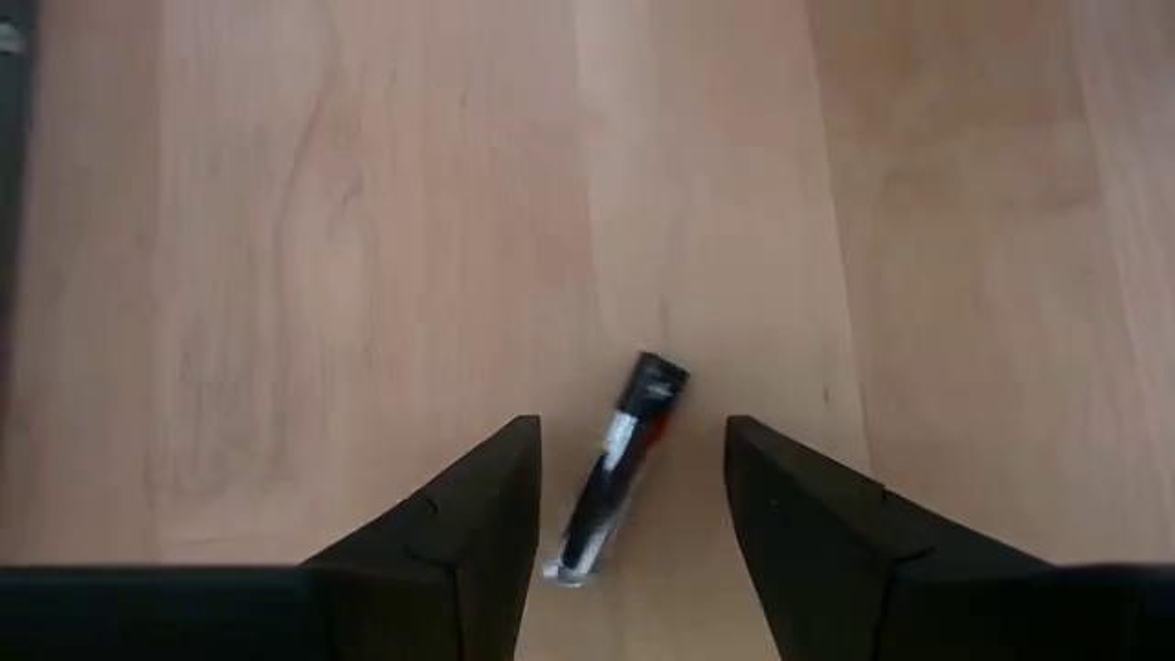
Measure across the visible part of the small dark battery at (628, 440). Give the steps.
Actual size ≈ 4.3 cm
Endpoints: (561, 582), (666, 360)
Apparent size = √((666 − 561)² + (582 − 360)²) = 246 px
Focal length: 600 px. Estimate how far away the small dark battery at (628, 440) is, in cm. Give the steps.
Distance = focal length × actual size ÷ apparent size = 600 × 4.3 ÷ 246 = 10.5 cm
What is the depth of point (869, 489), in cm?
7.4
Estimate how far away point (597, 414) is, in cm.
10.9
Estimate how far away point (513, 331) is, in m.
0.113
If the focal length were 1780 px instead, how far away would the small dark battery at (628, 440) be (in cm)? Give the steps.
Distance = focal length × actual size ÷ apparent size = 1780 × 4.3 ÷ 246 = 31.1 cm
